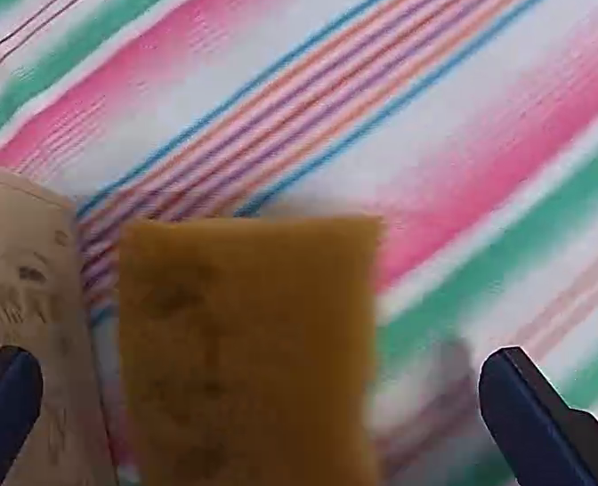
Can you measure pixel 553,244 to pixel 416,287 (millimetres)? ~40 mm
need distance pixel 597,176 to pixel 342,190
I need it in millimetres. ~75 mm
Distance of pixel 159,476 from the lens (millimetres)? ~118 mm
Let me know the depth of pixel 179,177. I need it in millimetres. ~156 mm
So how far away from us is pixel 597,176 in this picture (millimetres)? ~140 mm
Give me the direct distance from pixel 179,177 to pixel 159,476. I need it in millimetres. ~83 mm
